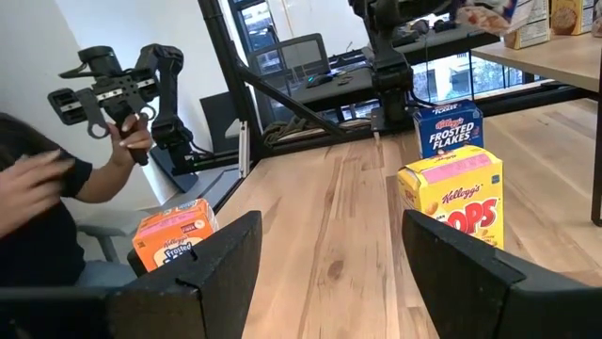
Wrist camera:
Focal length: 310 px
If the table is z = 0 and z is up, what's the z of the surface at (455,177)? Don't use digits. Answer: five inches
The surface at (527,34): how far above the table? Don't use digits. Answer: seven inches
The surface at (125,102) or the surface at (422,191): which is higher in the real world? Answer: the surface at (125,102)
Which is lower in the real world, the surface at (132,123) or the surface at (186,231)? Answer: the surface at (186,231)
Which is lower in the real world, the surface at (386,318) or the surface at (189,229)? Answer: the surface at (386,318)
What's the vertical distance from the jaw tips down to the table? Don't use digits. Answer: seven inches
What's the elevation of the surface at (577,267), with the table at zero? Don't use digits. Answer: zero inches
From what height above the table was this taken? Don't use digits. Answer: ten inches
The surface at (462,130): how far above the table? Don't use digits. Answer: four inches
